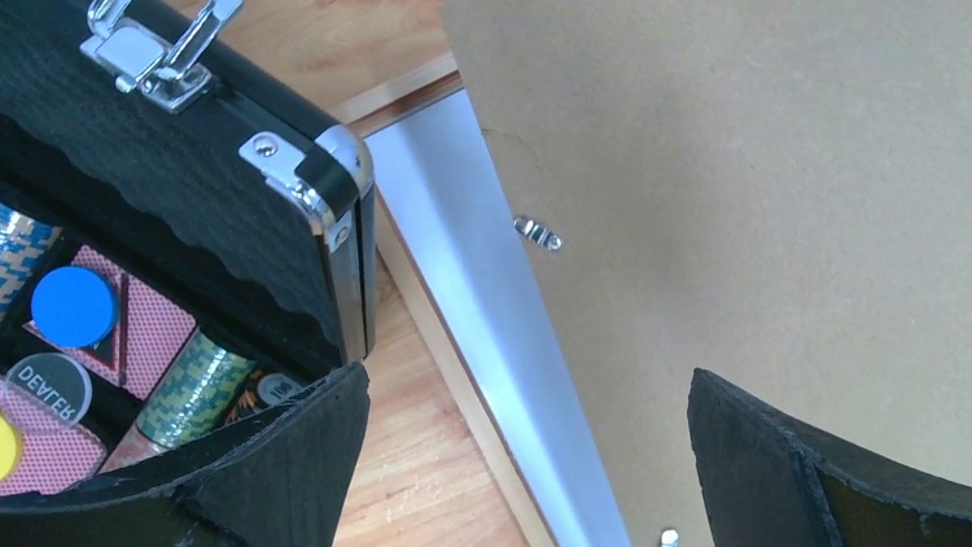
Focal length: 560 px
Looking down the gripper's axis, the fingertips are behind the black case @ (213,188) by 9.9 centimetres.
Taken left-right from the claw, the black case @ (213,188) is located 12.7 centimetres to the left.
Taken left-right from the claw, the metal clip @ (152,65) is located 9.3 centimetres to the left.
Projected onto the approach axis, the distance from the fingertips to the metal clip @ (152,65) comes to 5.4 centimetres.
